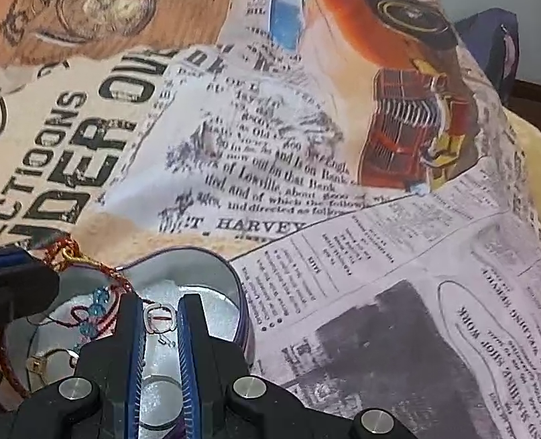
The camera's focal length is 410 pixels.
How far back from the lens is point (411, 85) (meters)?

0.412 meters

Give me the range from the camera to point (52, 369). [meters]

0.140 meters

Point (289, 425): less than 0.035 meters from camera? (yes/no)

no

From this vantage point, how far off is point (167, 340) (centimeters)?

15.6 centimeters

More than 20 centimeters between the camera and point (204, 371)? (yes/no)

no

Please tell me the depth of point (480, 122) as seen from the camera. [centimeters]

34.2 centimeters

